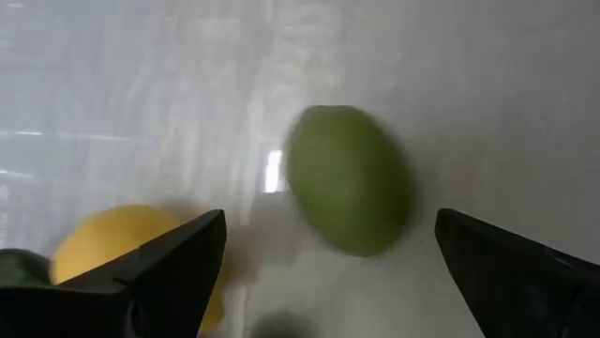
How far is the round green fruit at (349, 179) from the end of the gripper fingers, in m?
About 0.017 meters
